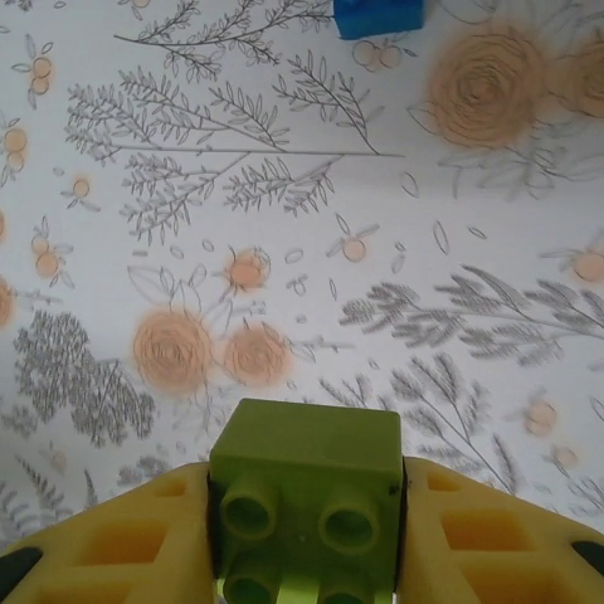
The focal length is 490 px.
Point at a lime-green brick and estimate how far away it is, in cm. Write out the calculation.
Location: (307, 477)
Edge pixels: (212, 501), (400, 501)
Span in pixels = 400 − 212 = 188 px
Actual span ≈ 3.2 cm
Depth = focal length × actual span ÷ span in pixels = 490 × 3.2 ÷ 188 = 8.3 cm
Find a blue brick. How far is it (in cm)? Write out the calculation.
Location: (360, 18)
Edge pixels: (335, 20), (423, 20)
Span in pixels = 423 − 335 = 88 px
Actual span ≈ 3.2 cm
Depth = focal length × actual span ÷ span in pixels = 490 × 3.2 ÷ 88 = 17.8 cm
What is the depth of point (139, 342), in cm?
23.5
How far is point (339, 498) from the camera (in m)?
0.076
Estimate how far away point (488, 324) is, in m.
0.195
